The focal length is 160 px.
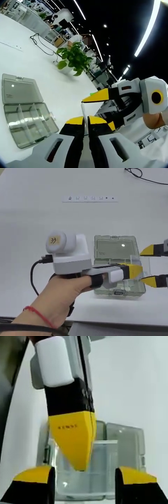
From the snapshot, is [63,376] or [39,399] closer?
[63,376]

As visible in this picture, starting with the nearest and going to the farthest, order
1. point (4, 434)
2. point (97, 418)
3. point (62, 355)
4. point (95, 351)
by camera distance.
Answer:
point (62, 355) < point (4, 434) < point (97, 418) < point (95, 351)

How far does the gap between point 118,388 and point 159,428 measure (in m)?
0.18

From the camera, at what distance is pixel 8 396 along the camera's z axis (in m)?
0.31

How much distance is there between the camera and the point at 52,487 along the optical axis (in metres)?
0.09

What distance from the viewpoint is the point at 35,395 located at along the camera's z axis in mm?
330

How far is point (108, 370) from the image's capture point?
1.436ft

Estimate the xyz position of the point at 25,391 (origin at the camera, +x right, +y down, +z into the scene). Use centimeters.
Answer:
(-12.8, -5.8, 32.3)

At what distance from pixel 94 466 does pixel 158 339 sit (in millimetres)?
699

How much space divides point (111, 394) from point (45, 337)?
1.102 ft

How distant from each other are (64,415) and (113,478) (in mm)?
262

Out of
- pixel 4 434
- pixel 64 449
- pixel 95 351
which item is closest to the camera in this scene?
pixel 64 449

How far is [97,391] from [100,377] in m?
0.05

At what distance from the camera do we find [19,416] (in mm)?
303

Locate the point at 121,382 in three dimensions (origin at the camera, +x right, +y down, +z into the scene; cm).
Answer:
(10.8, -10.6, 44.3)

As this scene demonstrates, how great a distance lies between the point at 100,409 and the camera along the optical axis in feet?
1.27

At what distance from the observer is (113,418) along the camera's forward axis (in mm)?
393

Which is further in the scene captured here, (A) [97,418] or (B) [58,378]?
(A) [97,418]

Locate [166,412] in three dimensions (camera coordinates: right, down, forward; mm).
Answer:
(277, -17, 487)

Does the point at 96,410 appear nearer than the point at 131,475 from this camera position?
No

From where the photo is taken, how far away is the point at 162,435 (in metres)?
0.45

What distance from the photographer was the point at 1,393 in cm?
28.7

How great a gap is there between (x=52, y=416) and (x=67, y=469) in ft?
0.75
